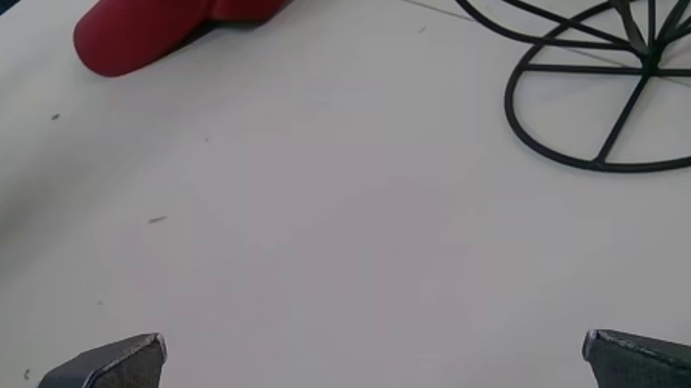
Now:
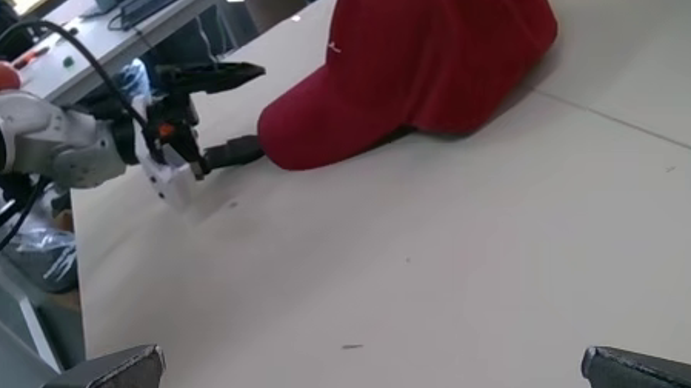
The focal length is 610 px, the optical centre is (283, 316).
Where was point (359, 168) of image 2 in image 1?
[170, 66]
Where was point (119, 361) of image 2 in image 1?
on the gripper
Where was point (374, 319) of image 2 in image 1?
[176, 195]
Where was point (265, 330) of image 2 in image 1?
[82, 222]
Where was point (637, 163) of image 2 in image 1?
[398, 29]
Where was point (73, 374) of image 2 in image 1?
on the gripper
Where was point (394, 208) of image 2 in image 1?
[199, 97]
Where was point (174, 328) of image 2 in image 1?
[0, 237]
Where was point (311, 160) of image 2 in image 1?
[126, 65]
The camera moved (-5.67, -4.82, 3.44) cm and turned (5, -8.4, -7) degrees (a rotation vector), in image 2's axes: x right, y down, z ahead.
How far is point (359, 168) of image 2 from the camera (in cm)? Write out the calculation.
In image 1: (170, 66)
Lens distortion: small
Without the rotation = (170, 66) rotated by (-5, 8.4, 7) degrees = (289, 123)
Disparity in x = 289 - 359 = -70 px
Pixels from centre = 289 - 283 = 6 px
Depth = (focal length · move right - pixels from centre · move ahead) / disparity = (610 · (-5.67) - 6 · 3.44) / (-70) = (-3458.7 - 20.64) / (-70) = -3479.34 / (-70) = 49.7 cm
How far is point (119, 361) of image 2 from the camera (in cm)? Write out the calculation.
In image 1: it moves with the camera, so can't triangulate
Depth ≈ 8.4 cm
